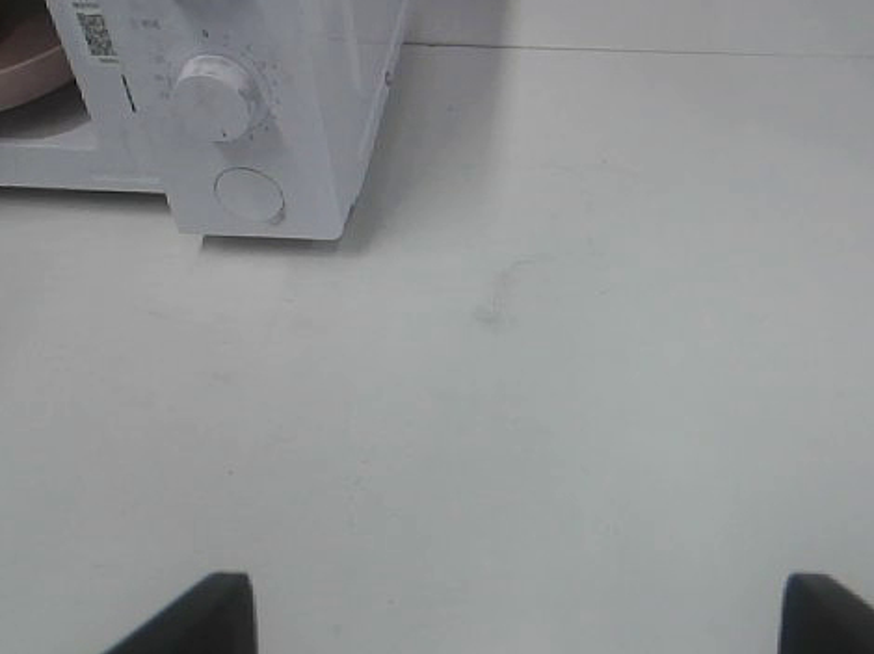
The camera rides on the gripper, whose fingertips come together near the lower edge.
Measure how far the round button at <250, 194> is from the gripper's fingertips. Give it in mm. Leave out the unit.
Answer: 429
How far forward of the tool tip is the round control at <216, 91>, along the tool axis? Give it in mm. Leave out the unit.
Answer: 359
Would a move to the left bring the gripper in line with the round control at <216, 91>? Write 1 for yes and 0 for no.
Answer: 1
